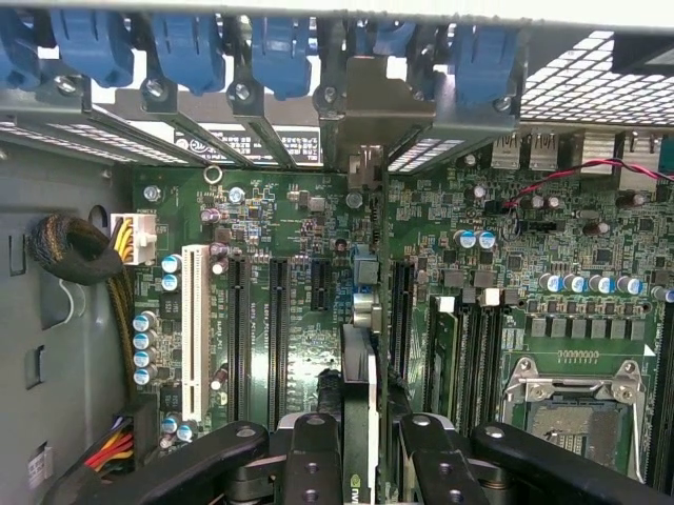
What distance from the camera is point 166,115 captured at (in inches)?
3.93

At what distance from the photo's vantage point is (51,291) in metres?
0.16

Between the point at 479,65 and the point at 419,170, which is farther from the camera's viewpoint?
the point at 419,170

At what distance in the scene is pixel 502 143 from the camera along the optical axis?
189 mm

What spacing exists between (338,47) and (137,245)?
13.6 cm

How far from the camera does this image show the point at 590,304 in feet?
0.70

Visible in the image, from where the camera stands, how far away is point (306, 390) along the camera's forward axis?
0.21m

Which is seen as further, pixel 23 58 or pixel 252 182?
pixel 252 182

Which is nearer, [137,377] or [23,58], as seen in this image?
[23,58]

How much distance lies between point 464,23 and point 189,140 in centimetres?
11.2

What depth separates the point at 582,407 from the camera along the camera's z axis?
0.711 ft

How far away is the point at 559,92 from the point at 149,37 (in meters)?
0.12

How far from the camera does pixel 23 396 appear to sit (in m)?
0.15

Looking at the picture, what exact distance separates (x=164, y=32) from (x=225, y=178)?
0.415 ft

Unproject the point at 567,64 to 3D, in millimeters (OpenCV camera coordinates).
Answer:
(62, -51, 109)

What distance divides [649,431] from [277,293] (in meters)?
0.21

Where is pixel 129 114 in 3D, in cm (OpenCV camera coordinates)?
(-5.3, -3.7, 10.5)

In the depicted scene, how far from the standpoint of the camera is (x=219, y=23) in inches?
3.31

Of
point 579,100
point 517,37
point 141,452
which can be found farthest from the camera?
point 141,452

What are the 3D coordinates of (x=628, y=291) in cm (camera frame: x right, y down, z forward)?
(14.9, 1.8, 20.9)

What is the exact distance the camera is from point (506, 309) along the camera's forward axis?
20.9cm

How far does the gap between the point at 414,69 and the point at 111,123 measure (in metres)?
0.08

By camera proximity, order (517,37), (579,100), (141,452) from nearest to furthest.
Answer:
(517,37)
(579,100)
(141,452)
